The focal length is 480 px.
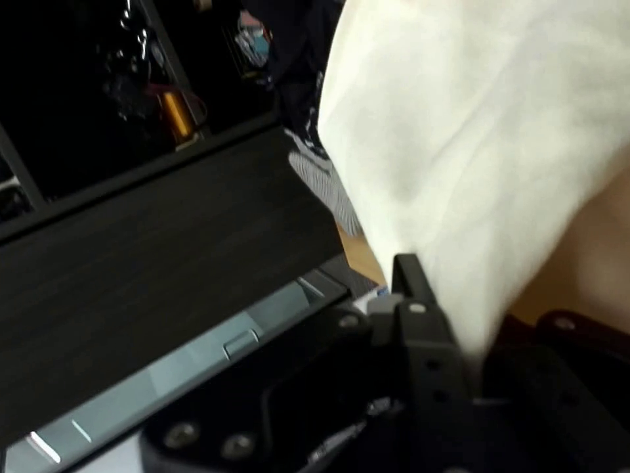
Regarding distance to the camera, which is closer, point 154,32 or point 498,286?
point 498,286

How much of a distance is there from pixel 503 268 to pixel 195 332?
1.105 meters

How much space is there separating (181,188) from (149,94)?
0.227m

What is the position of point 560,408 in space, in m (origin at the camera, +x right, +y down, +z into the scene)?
(0.043, 0.030, 0.082)

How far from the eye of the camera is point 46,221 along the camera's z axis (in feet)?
3.267

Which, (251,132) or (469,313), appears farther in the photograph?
(251,132)

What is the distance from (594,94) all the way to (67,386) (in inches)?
45.22

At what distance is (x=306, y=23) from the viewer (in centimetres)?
64.8

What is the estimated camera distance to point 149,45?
1.052 m

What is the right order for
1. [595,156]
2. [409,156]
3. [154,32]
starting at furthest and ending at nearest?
[154,32], [409,156], [595,156]

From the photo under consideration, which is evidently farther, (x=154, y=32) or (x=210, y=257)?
(x=210, y=257)

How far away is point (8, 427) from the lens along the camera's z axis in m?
0.997

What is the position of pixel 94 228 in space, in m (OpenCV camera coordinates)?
(-0.459, -0.016, 1.027)

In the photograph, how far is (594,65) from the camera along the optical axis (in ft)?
0.415

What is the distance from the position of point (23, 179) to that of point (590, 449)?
108.7 cm

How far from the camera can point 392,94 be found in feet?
0.614

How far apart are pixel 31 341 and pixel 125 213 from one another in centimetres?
31.3

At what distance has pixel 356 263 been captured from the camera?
39.60 inches

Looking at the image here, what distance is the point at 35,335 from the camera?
1001 millimetres

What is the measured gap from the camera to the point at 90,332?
1.048 m

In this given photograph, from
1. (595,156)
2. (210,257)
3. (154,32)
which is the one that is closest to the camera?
(595,156)

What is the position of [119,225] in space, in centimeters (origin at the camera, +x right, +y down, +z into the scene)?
(-41.7, -2.3, 104.9)

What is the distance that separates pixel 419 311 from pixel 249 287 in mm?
1101
